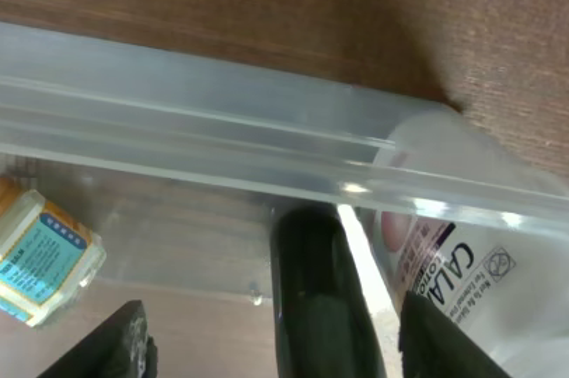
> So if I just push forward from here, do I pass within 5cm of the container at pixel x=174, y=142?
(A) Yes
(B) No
A
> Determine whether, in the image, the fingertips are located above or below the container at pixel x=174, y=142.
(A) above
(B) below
B
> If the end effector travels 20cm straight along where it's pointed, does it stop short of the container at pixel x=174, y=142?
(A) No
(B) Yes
A
